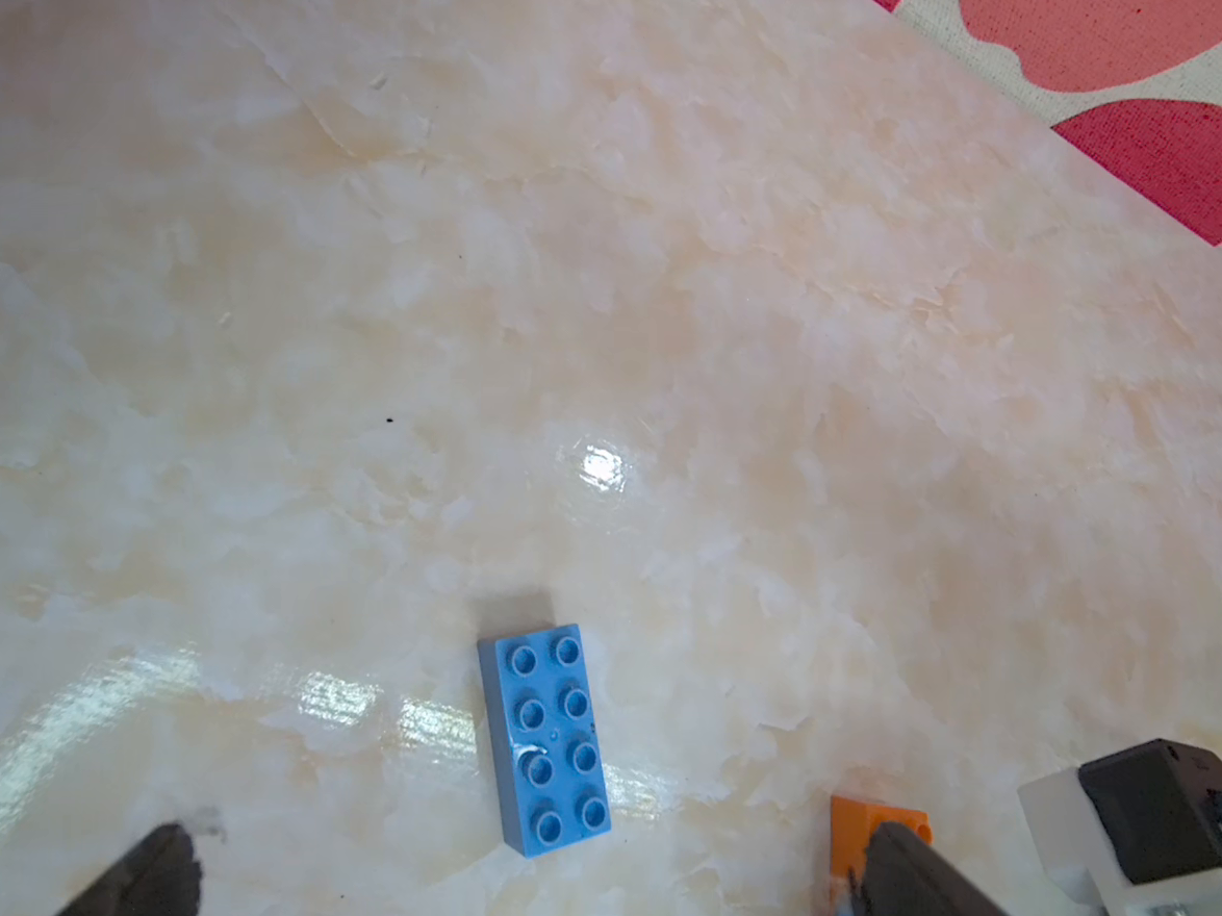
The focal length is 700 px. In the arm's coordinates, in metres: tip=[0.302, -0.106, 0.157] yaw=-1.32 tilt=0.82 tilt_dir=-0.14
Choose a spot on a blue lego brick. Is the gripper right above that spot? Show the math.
Blue lego brick: pixel (537, 669)
Going straight down, the gripper lands at: (362, 748)
Offset right in the image ≈ 0.052 m
Offset up in the image ≈ 0.023 m
Image right, in the arm's axes = (cos(yaw), sin(yaw)) = (cos(-1.32), sin(-1.32)) = (0.248, -0.969)
Image up, in the arm's axes = (-sin(yaw), cos(yaw)) = (0.969, 0.248)
Move = offset right × image right + offset up × image up = 0.052 × (0.248, -0.969) + 0.023 × (0.969, 0.248) = (0.035, -0.045) m
New position = tip + move = (0.302, -0.106) + (0.035, -0.045) = (0.337, -0.151) m
Distance to move = √(0.035² + (-0.045)²) = 0.057 m
Lined up (within 0.02 m)? 0.057 ≥ 0.02, so no
